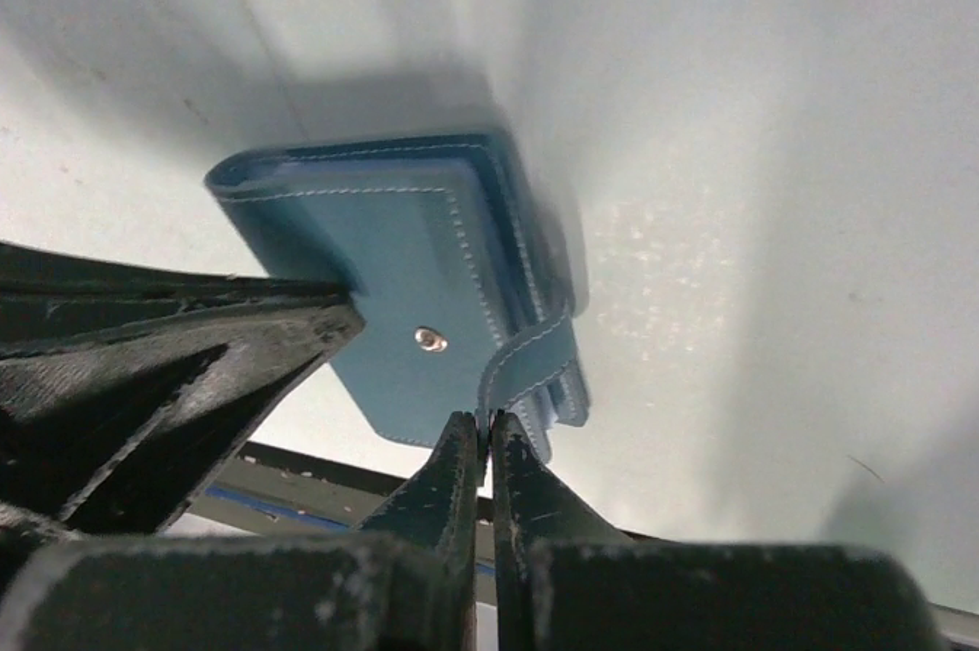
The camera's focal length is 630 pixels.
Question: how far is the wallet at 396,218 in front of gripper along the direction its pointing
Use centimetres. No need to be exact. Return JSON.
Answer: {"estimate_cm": 3}

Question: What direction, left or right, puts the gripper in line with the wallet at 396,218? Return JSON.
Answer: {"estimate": "left"}

